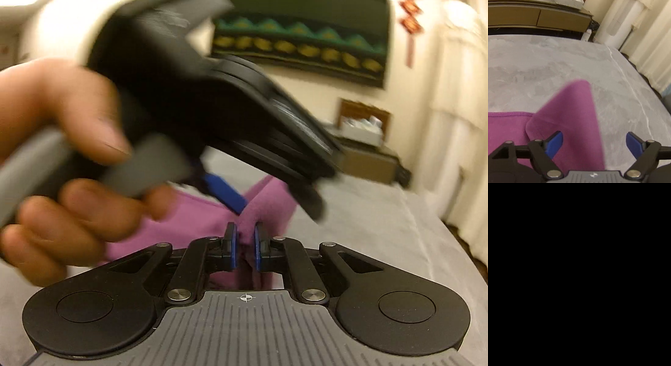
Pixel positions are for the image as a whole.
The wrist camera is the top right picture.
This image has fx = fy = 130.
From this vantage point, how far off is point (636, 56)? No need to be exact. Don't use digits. one thousand five hundred nine millimetres
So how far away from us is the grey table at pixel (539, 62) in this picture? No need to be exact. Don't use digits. three hundred ten millimetres
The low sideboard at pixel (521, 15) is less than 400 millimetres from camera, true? no
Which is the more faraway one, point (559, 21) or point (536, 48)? point (559, 21)
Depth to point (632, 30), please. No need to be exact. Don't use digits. one thousand four hundred sixty-seven millimetres
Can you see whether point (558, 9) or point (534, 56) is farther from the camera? point (558, 9)
